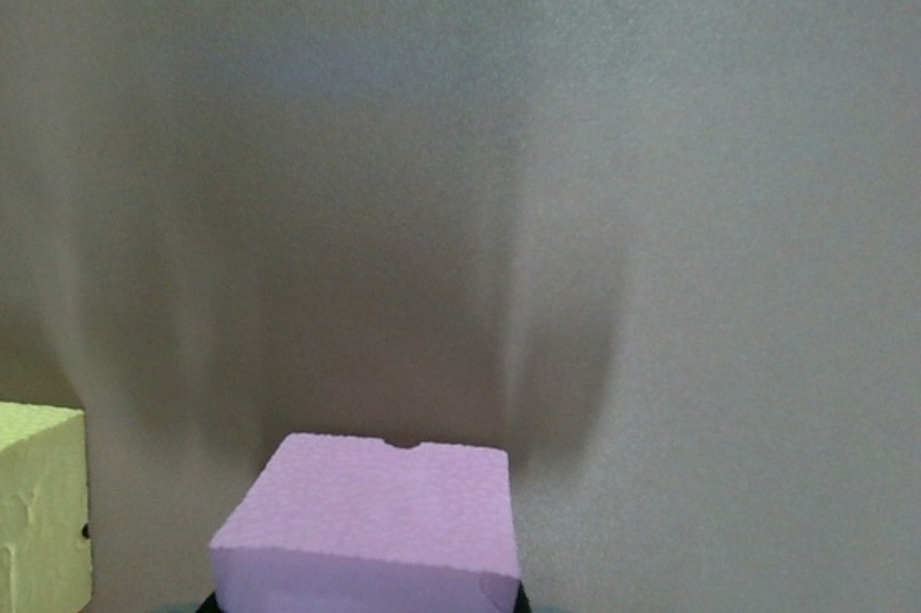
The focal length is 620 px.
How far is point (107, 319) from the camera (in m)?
0.17
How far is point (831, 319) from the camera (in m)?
0.16
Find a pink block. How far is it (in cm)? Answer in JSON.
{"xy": [366, 566], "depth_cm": 11.3}
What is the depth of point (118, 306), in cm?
17.1
